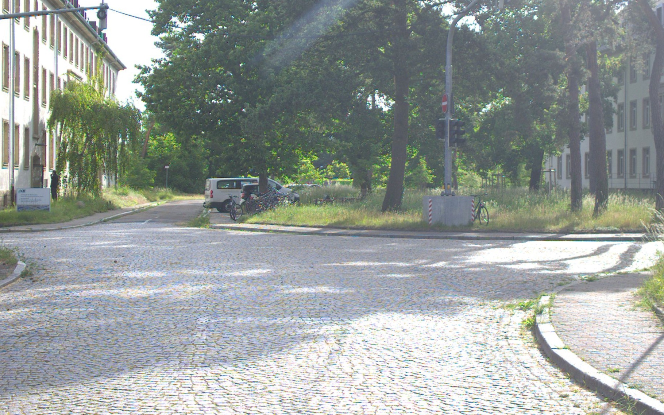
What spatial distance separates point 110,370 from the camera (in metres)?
10.2

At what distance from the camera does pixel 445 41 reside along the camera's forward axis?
42056mm

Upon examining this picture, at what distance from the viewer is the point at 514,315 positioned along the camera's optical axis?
1548 cm

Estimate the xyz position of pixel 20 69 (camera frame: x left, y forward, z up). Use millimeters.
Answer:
(14458, 57855, 6355)

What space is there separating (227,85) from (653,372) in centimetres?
4683

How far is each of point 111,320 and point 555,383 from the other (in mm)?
5610

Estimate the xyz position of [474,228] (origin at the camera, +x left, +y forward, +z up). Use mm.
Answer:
(-4358, 38195, -627)

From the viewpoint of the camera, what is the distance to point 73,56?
249ft

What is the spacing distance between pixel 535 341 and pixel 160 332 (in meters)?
3.81

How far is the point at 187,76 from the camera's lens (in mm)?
58201

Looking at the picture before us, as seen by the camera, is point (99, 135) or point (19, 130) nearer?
point (19, 130)

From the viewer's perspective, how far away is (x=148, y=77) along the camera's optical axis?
60.1 m

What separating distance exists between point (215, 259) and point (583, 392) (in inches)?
594

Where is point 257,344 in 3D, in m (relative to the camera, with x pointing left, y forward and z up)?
(0.70, 11.71, -1.28)

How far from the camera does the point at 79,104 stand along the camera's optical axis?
67.1 m

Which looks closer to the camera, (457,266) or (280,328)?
(280,328)

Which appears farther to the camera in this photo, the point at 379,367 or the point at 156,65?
the point at 156,65

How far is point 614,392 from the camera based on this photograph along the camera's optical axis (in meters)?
9.28

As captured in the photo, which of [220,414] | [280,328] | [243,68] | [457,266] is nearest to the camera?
[220,414]

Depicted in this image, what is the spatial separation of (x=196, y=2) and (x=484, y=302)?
43.2 meters

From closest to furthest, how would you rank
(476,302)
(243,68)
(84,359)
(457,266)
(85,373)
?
1. (85,373)
2. (84,359)
3. (476,302)
4. (457,266)
5. (243,68)

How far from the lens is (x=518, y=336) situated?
13.4 meters

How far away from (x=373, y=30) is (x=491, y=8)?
9.25 meters
